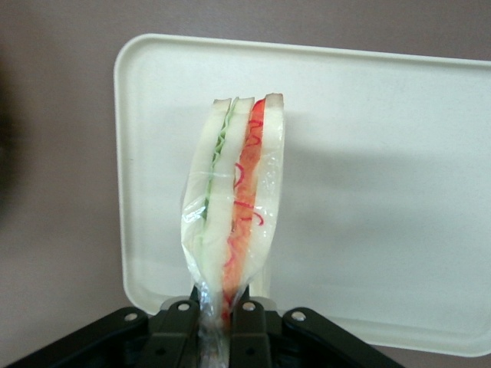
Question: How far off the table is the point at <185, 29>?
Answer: Its height is 0mm.

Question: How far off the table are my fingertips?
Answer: The tips are 120mm up.

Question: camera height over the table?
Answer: The camera is at 259mm.

